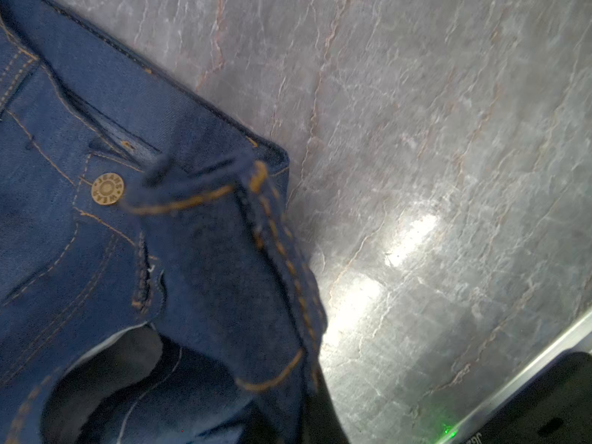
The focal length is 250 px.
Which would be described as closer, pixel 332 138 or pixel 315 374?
pixel 315 374

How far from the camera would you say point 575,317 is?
14.5cm

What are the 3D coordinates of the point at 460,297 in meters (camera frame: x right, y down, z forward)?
(0.096, 0.041, 0.150)

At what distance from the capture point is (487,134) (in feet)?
0.435

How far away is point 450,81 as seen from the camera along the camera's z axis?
13.0 centimetres

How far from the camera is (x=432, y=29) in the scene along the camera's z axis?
0.415 ft

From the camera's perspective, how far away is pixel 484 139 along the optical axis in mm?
133

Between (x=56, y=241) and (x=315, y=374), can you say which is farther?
(x=56, y=241)

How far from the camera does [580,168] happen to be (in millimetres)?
131

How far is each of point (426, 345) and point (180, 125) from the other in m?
0.197

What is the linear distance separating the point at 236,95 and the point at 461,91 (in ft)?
0.400

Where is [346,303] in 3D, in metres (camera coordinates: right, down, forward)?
(0.031, 0.048, 0.159)

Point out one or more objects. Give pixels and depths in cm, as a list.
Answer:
- grey marbled bench [471, 154]: 13.5 cm
- brass button [107, 188]: 15.5 cm
- trousers [47, 237]: 16.2 cm

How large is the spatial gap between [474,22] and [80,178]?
0.789 feet

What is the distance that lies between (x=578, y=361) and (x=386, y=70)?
18.8 cm

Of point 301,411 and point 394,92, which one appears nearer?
point 301,411

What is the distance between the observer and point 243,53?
0.138 metres

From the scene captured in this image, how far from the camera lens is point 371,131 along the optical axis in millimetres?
139
